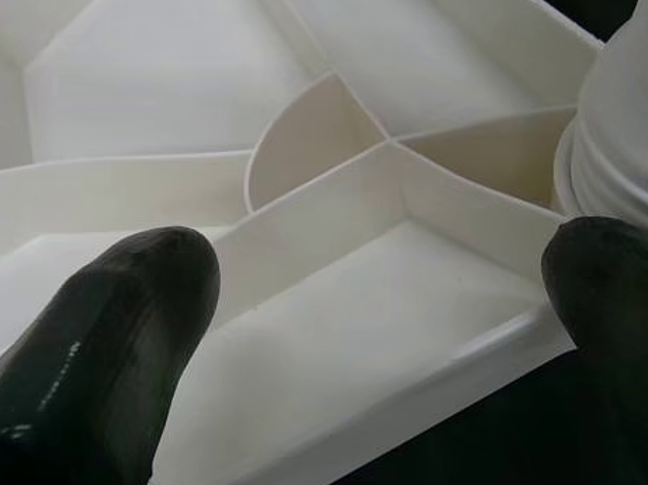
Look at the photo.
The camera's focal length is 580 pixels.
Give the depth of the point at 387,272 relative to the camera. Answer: 5.3in
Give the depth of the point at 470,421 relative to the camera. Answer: 5.1in
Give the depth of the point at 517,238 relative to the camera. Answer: 4.4in
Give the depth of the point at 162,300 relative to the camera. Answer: 3.1in
